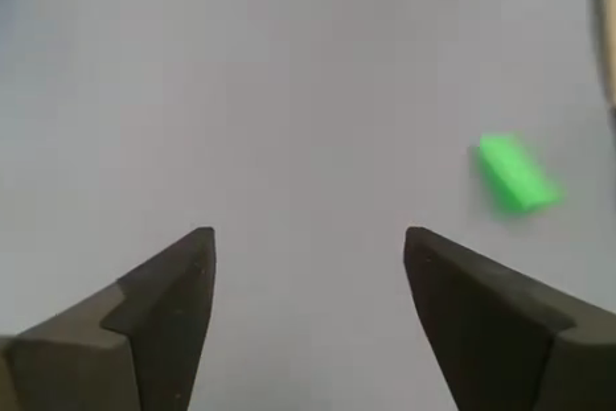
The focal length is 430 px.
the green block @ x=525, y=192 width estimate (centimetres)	3.6
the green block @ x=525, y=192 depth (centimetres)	29.3
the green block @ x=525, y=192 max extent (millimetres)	62
